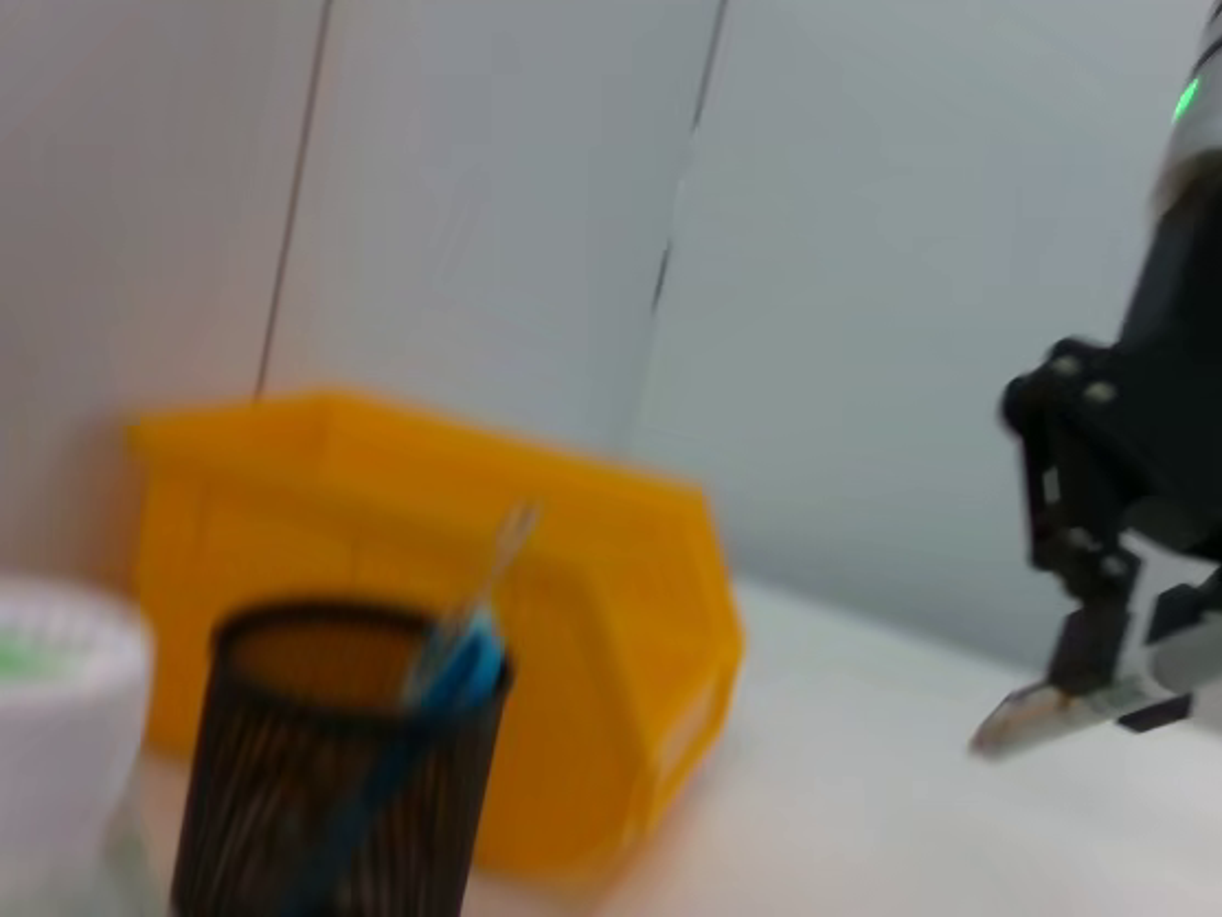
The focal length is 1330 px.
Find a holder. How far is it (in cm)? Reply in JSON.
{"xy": [332, 788], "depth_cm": 33.5}
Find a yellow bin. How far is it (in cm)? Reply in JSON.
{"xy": [593, 665], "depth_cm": 45.2}
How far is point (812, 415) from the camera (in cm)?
94.6
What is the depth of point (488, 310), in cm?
74.7
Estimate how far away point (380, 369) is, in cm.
66.3
